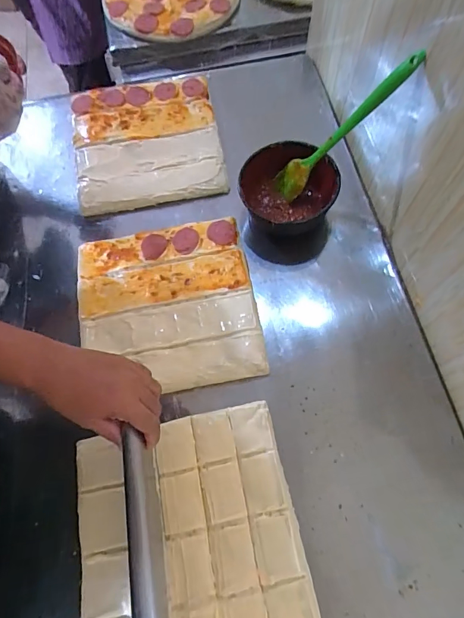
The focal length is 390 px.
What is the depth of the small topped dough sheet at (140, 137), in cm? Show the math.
Edge pixels: (74, 158), (218, 132)
True span ~ 25.1 cm
Span in the image = sqrt((218 - 74)**2 + (158 - 132)**2) = 146 px
Distance = focal length * true span / span in the image = 390 * 25.1 / 146 = 67.0 cm
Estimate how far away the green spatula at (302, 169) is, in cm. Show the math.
Edge pixels: (279, 194), (424, 50)
True span ~ 27.2 cm
Span in the image = sqrt((424 - 279)**2 + (194 - 50)**2) = 204 px
Distance = focal length * true span / span in the image = 390 * 27.2 / 204 = 52.0 cm
